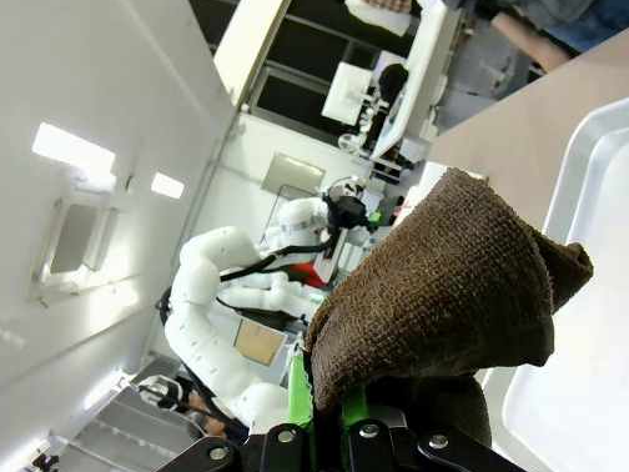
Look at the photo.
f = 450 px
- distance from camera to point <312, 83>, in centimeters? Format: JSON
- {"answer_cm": 602.8}
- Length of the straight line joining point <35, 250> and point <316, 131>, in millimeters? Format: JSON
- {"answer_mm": 4312}
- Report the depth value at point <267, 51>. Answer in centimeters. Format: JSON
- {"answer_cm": 590.5}
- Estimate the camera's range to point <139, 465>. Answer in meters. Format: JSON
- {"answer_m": 3.734}
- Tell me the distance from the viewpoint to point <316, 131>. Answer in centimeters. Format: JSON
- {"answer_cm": 615.0}
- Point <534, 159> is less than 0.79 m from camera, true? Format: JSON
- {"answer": true}
